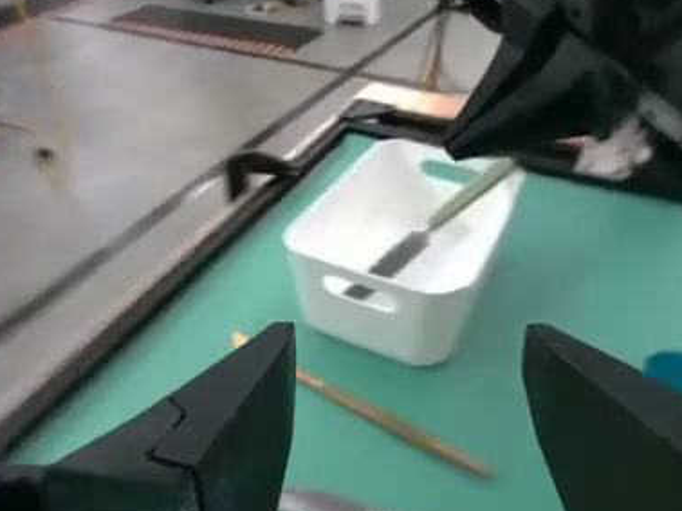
- If the camera were level and pointing due south, would the pale handle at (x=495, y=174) be toward the west or east?
A: east B: west
- B
- Is it false that the pale handle sits left of the photo's centre?
A: yes B: no
- A
